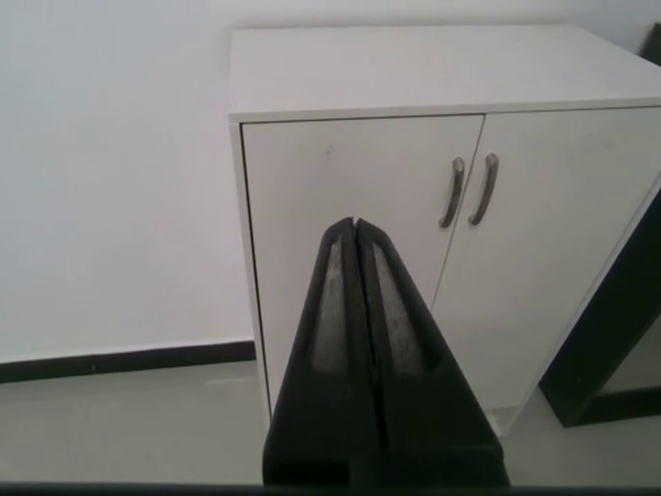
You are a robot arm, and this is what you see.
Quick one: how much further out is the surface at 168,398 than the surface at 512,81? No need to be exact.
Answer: about 22 inches
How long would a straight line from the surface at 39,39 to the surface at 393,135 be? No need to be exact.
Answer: about 20 inches
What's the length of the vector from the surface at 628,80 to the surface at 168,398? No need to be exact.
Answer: about 42 inches
